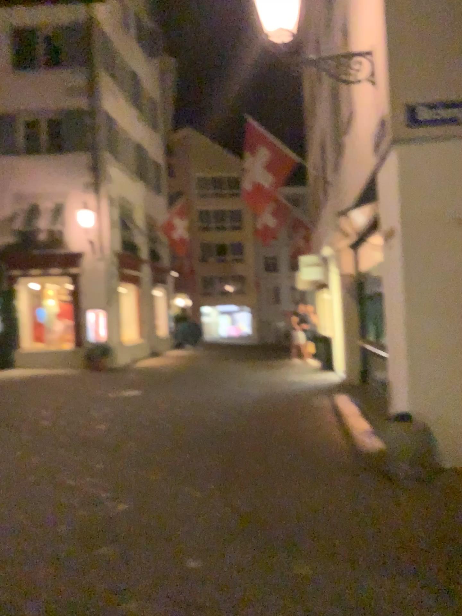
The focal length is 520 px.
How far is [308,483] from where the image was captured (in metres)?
4.36

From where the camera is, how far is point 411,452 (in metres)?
4.55

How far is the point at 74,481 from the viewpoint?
15.1 ft

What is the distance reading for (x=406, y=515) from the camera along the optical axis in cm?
370

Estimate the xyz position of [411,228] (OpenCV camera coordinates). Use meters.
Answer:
(1.68, -0.67, 4.84)

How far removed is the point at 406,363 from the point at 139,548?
9.25 feet

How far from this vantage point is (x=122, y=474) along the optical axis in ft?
15.7

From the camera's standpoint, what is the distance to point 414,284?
15.6ft

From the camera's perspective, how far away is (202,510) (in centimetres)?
392

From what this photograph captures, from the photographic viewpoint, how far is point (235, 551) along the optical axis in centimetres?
327

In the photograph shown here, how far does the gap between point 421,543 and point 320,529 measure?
0.64m

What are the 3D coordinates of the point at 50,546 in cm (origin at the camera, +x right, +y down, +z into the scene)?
(-117, 160, 341)

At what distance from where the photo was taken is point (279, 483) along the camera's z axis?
4391 mm

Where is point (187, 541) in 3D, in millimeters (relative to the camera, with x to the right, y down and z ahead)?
(-278, 1577, 3424)
